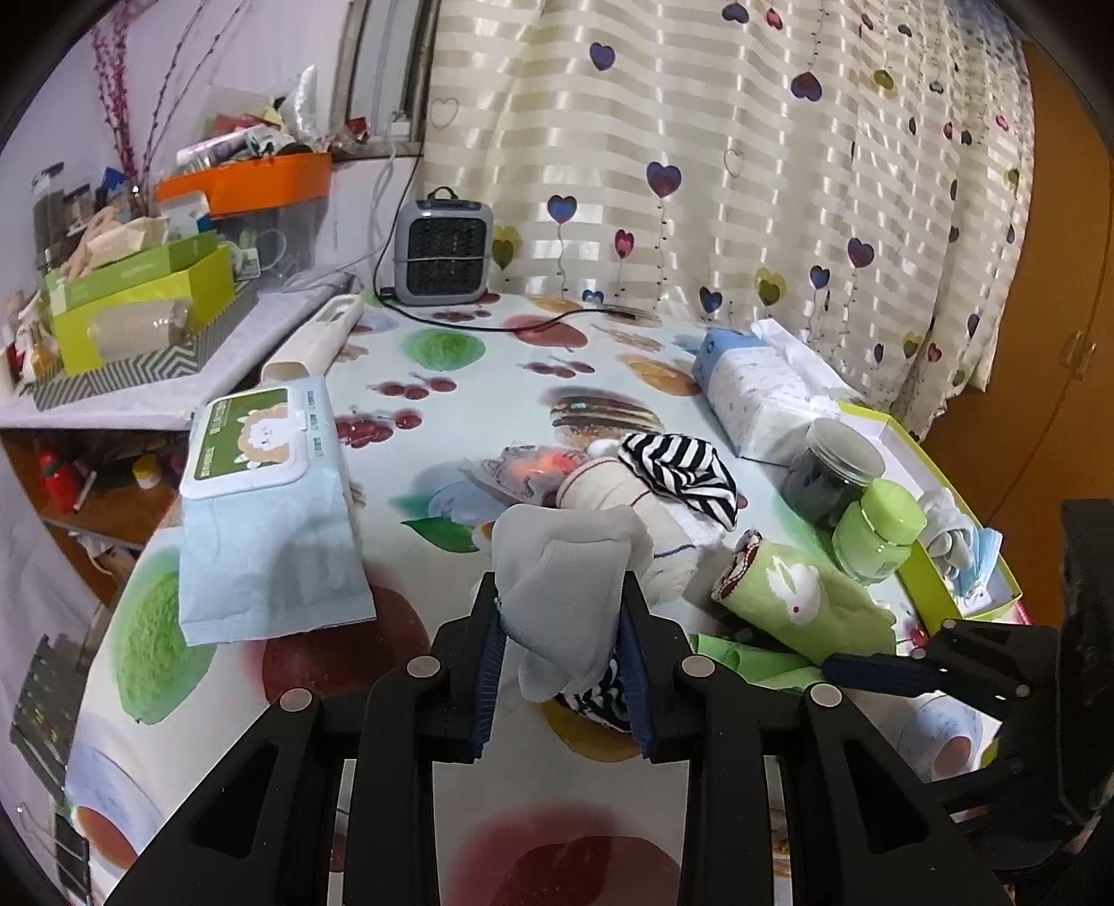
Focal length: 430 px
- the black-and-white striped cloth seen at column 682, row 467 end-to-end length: 0.073 meters.
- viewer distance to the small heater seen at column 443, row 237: 0.434 meters.
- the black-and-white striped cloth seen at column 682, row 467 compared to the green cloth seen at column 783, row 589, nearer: The green cloth.
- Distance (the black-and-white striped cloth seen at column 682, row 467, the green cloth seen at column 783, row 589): 0.088 meters.
